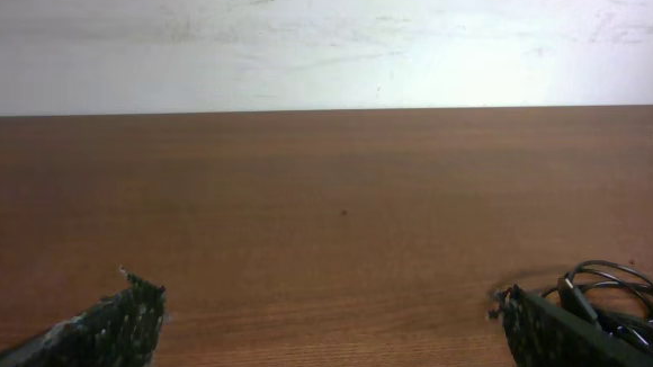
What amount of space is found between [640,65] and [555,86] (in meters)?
0.15

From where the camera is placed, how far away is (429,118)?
23.80 inches

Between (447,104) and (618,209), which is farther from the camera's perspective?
(447,104)

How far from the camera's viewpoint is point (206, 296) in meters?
0.31

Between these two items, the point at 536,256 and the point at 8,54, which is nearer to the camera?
the point at 536,256

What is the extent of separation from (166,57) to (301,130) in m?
0.24

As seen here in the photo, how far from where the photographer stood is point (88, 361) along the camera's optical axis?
0.07 m

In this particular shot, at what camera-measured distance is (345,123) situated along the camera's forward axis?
58.7 cm

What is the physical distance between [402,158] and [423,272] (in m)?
0.21

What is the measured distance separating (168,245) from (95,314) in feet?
0.99

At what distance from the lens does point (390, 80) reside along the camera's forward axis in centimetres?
61.1

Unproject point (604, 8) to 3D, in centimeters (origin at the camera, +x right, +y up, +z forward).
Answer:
(44.4, 28.0, 55.6)

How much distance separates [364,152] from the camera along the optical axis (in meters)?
0.51

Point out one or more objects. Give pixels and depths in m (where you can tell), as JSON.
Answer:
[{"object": "white wall", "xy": [340, 42], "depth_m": 0.574}, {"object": "cables", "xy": [627, 295]}]

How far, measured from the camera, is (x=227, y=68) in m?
0.59

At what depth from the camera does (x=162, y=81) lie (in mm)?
597

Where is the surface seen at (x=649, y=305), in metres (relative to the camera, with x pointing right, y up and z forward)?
(0.266, -0.101, 0.289)

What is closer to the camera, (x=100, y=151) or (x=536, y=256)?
(x=536, y=256)
